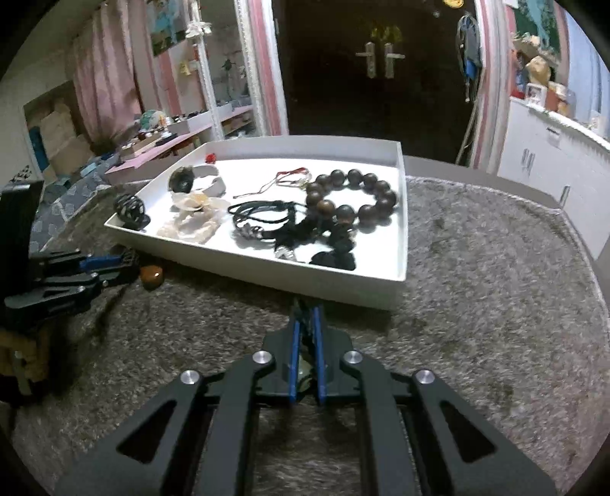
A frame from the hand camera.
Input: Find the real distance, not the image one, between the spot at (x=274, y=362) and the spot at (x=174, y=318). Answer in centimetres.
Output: 11.8
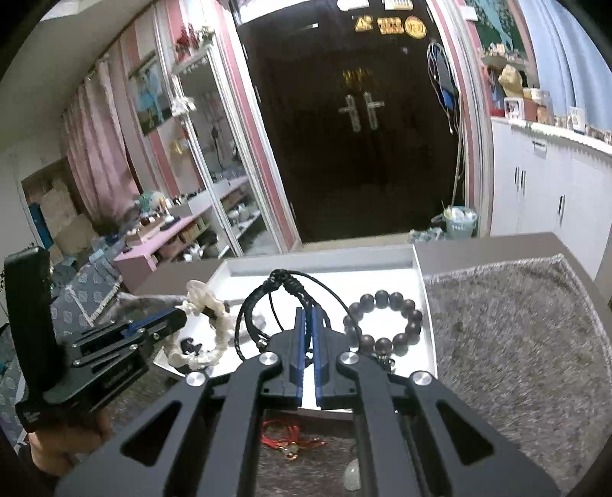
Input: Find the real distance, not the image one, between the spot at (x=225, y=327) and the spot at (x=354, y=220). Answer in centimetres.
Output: 175.6
